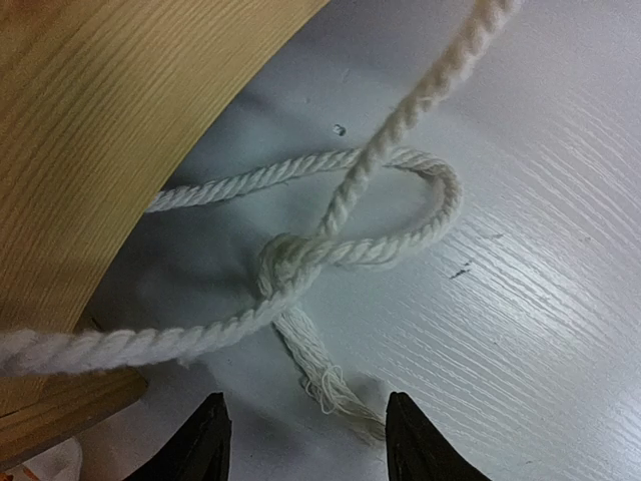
In camera coordinates, point (499, 40) has a depth of 11cm.
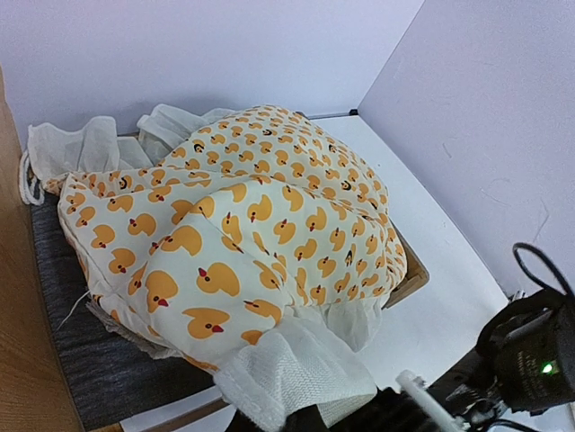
In camera coordinates, point (421, 292) has a depth of 55cm.
